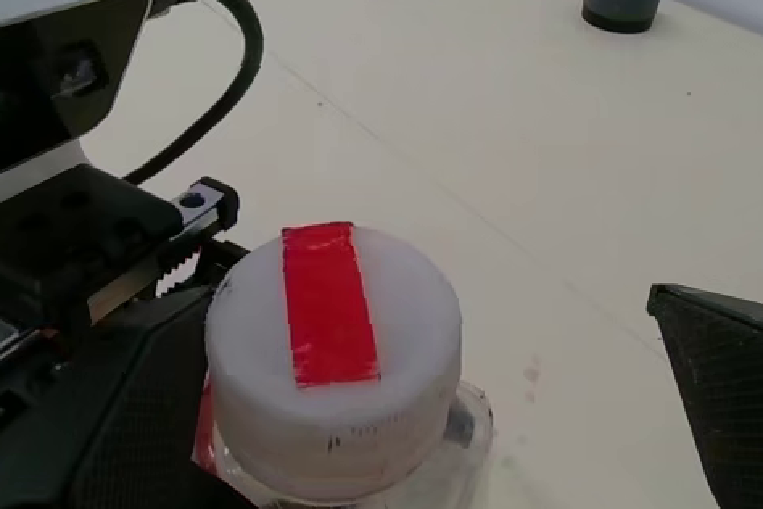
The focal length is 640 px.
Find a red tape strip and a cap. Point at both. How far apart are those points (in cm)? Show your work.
Red tape strip: at (329, 318), depth: about 9.7 cm
Cap: at (337, 440), depth: about 9.0 cm
Offset across the image: about 1.7 cm
Depth offset = 9.7 - 9.0 = 0.7 cm
Distance = sqrt(offset across the image^2 + depth offset^2) = sqrt(1.7^2 + 0.7^2) = 1.8 cm
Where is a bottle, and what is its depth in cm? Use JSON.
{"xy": [369, 464], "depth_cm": 9.5}
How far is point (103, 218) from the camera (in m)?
0.137
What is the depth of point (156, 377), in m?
0.074
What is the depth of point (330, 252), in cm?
10.5
